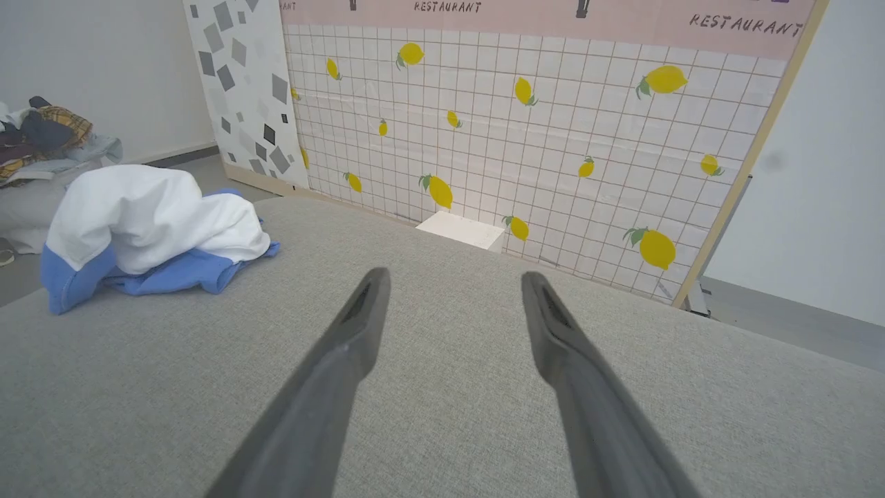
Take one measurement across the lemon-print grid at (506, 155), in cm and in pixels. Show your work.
Real size ≈ 125.7 cm
Edges: (299, 131), (731, 182)
Apparent size = √((731 − 299)² + (182 − 131)²) = 435 px
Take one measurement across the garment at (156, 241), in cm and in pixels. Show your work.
Real size ≈ 12.5 cm
Edges: (147, 166), (163, 292)
Apparent size = √((163 − 147)² + (292 − 166)²) = 127 px
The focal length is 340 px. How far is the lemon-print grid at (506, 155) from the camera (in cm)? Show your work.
Depth = focal length × real size ÷ apparent size = 340 × 125.7 ÷ 435 = 98.2 cm
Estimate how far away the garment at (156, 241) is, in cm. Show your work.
Depth = focal length × real size ÷ apparent size = 340 × 12.5 ÷ 127 = 33.5 cm
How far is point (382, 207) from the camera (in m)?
1.193
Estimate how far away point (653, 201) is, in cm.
77.3
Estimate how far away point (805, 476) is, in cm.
21.1
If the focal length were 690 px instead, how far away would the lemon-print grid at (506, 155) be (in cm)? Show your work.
Depth = focal length × real size ÷ apparent size = 690 × 125.7 ÷ 435 = 199.4 cm
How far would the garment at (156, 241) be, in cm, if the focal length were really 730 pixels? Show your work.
Depth = focal length × real size ÷ apparent size = 730 × 12.5 ÷ 127 = 71.9 cm
